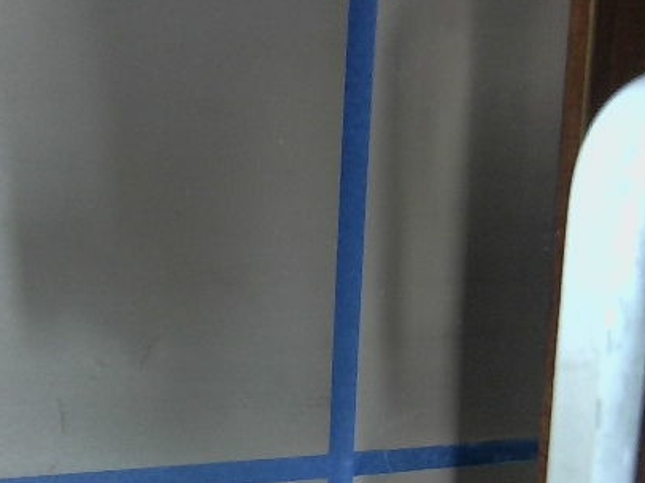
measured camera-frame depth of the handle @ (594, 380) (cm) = 12.8
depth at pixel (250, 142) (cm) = 24.6
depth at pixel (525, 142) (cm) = 27.6
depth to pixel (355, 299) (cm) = 26.7
